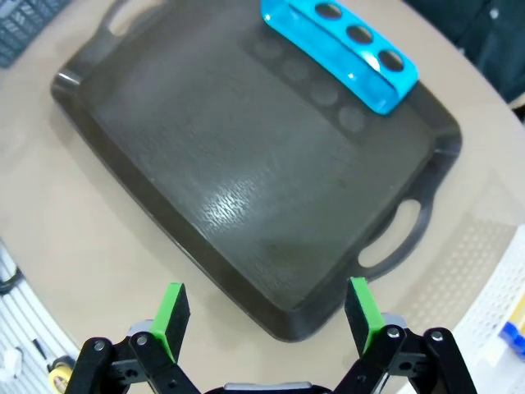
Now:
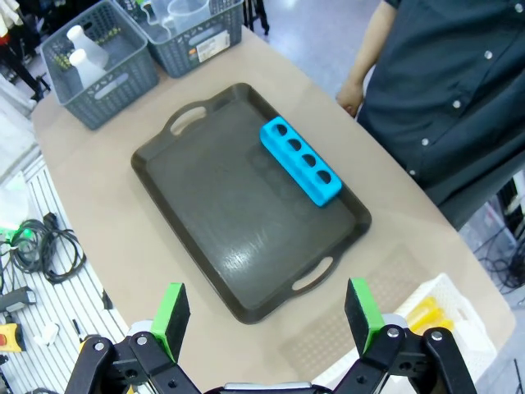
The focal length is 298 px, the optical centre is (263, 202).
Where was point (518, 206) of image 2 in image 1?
out of view
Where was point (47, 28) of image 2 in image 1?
out of view
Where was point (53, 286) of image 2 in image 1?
[2, 298]
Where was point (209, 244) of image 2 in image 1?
[198, 204]
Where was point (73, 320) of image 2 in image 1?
[34, 341]
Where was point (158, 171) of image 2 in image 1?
[96, 96]
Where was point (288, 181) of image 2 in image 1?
[321, 78]
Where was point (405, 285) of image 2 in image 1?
[503, 230]
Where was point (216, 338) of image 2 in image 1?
[238, 365]
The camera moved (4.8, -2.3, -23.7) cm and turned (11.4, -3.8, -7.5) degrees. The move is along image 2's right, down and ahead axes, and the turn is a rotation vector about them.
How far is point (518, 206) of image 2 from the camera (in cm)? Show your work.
Match in image 1: out of view, so can't triangulate
Depth: about 126.7 cm
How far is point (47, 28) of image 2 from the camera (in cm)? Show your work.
Match in image 1: out of view, so can't triangulate
Depth: about 190.0 cm
